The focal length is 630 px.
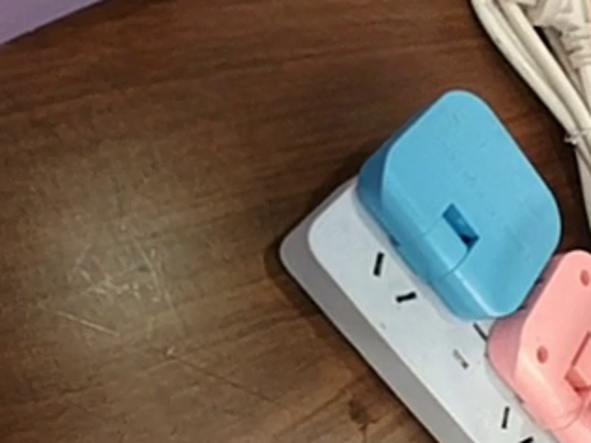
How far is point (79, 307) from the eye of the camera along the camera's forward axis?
0.18m

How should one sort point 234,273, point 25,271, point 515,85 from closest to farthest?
1. point 25,271
2. point 234,273
3. point 515,85

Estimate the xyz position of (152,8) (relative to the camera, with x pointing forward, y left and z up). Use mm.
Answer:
(203, 50, 72)

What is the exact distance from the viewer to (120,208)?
18.6 cm

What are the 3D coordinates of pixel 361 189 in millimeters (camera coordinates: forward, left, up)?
(184, -20, 9)

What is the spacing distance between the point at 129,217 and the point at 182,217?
0.02 metres

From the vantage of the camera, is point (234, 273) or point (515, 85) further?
point (515, 85)

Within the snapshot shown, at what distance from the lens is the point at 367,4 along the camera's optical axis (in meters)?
0.24

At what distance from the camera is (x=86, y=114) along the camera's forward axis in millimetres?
187

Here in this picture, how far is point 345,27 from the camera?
0.771 ft

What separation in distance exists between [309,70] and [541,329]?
0.12 m

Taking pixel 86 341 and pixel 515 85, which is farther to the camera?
pixel 515 85

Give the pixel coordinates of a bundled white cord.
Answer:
[578, 120]

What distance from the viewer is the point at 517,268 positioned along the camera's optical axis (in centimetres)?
18.9

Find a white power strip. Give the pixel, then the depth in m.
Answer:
(399,374), 0.193 m

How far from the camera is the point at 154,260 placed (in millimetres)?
188

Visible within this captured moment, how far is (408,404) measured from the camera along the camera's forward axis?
0.20m

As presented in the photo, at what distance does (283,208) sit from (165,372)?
6.6 cm

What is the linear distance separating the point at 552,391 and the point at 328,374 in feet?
0.24
